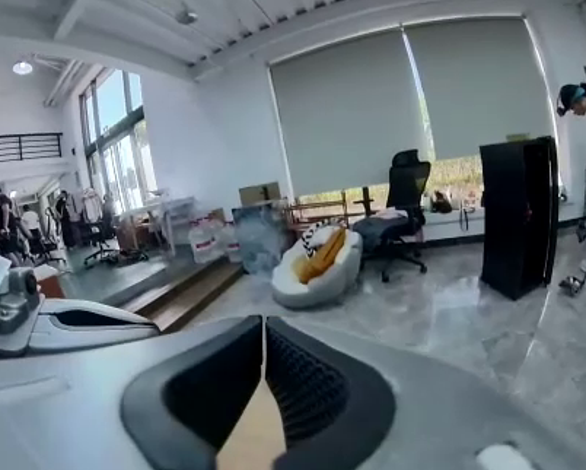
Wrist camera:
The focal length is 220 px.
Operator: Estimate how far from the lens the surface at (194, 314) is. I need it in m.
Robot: 1.756 metres
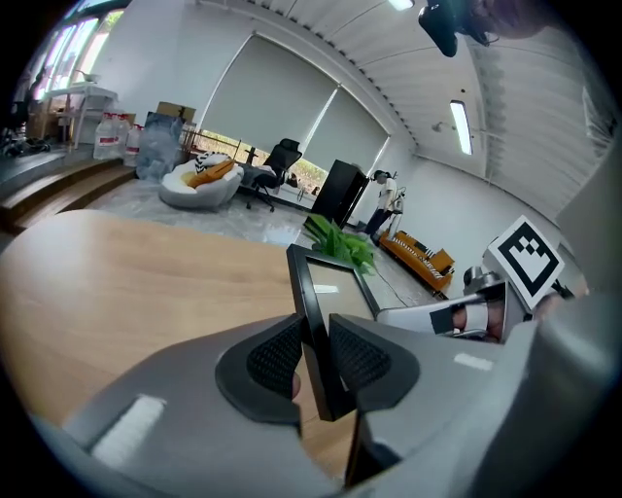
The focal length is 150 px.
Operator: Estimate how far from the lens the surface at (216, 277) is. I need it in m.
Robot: 0.242 metres
